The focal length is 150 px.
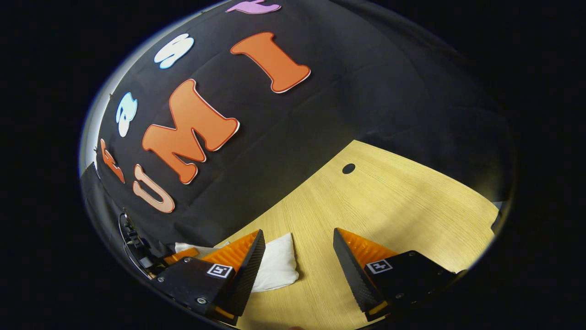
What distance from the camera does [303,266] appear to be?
31.9 cm

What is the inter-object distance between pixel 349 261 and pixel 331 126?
51.5 centimetres

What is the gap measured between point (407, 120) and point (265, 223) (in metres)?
0.745

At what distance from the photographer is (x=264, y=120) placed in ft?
1.475

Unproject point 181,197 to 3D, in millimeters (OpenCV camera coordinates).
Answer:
(-511, 147, 509)

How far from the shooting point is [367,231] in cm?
28.8

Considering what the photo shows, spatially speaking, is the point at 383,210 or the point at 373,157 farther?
the point at 373,157

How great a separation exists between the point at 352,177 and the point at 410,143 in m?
0.299

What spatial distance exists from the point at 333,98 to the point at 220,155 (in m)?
0.463

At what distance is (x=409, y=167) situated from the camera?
0.320 metres

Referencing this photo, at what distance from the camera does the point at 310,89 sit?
0.427 metres

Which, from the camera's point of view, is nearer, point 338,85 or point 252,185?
point 338,85

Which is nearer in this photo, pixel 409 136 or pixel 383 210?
pixel 383 210

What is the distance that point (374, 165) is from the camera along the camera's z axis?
42.4 cm

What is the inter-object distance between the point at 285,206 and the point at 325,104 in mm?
478

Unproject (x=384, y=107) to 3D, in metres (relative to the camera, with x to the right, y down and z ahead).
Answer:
(0.341, -0.262, 0.431)

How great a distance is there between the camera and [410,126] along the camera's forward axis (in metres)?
0.390

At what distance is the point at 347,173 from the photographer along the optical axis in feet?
1.602

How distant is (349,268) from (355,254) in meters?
0.014

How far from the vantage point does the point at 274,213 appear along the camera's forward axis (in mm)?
605

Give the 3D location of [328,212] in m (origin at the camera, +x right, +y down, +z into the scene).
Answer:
(0.107, 0.153, 0.419)
